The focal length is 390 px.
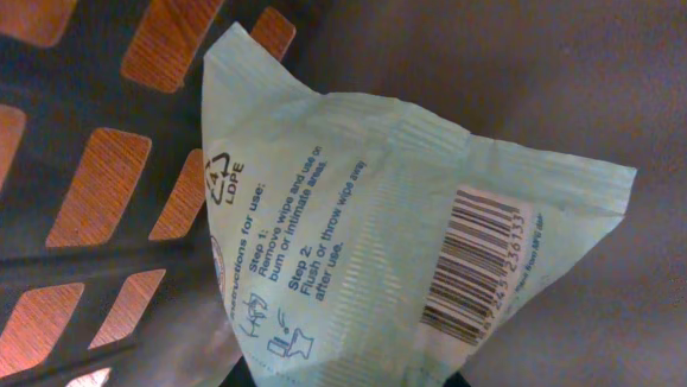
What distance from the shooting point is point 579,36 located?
0.385 feet

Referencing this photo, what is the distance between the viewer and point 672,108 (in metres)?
0.109

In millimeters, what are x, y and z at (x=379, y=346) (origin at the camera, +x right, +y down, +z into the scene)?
(6, 28, 70)

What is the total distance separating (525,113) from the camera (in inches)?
4.82

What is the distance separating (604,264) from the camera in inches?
4.53

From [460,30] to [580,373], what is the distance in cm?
11.7

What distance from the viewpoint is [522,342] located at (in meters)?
0.123

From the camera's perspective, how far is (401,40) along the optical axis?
0.136m

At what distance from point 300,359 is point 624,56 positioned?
12.4cm

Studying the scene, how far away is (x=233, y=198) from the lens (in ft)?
0.269

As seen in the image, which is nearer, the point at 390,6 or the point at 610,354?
the point at 610,354

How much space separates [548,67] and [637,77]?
0.025 m

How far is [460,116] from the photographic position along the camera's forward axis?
12.9cm

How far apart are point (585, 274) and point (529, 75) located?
0.065 meters

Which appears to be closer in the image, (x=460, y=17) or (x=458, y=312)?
(x=458, y=312)

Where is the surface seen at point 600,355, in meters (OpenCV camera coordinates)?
(0.079, 0.050, 0.115)

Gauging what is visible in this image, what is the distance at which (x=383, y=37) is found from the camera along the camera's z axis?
0.137 metres

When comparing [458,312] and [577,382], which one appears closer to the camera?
[458,312]

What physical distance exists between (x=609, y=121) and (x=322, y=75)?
9.5 cm

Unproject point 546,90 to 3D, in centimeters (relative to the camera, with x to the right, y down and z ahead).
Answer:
(6.4, -3.2, 12.0)
